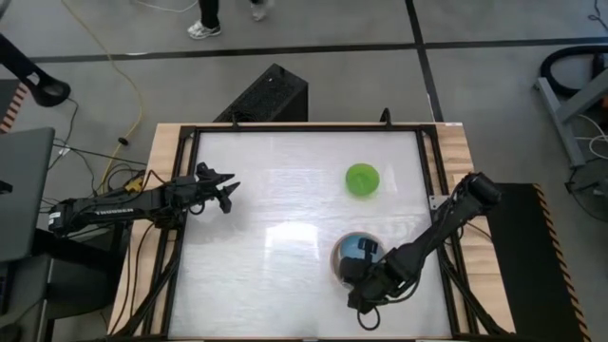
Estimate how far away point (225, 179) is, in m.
1.01
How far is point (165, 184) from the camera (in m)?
0.88
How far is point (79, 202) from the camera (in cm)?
79.3
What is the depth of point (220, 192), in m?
0.94
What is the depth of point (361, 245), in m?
0.80
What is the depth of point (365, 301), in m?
0.65
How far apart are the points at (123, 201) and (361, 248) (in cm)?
66.2
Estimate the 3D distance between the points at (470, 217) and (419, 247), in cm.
11.9
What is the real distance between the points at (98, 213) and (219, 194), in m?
0.32
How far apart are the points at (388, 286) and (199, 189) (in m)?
0.60
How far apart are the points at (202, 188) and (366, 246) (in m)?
0.51
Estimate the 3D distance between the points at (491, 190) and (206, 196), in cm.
75.6
